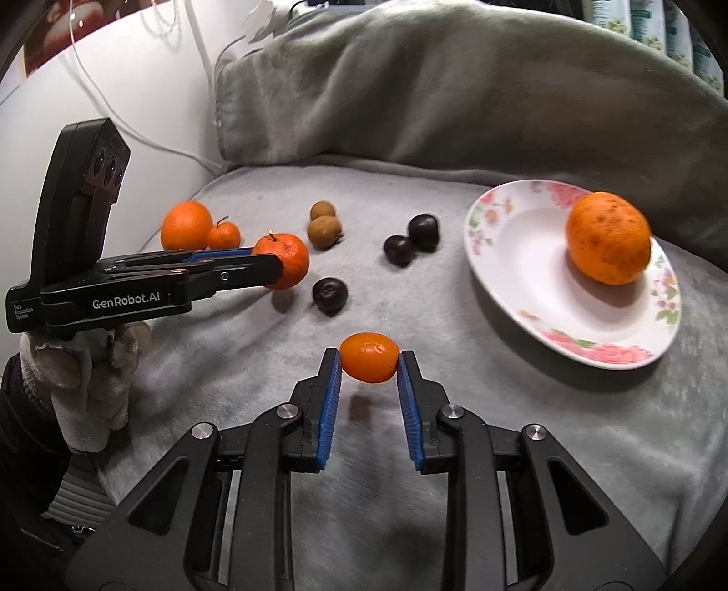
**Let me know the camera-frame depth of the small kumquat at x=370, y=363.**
4.3 inches

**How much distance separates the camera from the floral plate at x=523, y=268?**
6.9 inches

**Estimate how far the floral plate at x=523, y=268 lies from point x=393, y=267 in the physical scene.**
3.8 inches

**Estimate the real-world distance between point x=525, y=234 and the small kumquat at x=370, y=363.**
6.5 inches

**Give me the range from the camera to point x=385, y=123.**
11.1 inches

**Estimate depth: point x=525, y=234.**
7.6 inches

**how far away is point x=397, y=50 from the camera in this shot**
7.9 inches

